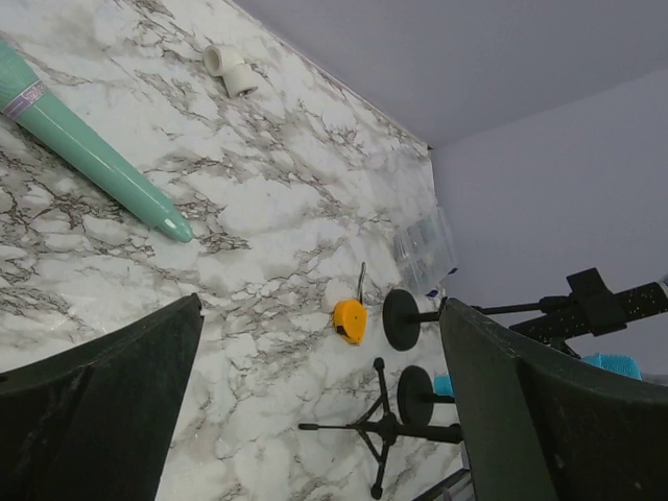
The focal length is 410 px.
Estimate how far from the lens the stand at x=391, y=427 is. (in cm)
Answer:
54.7cm.
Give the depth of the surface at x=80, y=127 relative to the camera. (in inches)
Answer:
13.0in.
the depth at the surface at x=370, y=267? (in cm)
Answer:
69.3cm.
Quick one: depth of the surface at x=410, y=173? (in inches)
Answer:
34.7in.
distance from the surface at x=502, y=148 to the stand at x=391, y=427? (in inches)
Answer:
26.5in.
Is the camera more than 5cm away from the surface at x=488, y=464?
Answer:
Yes.
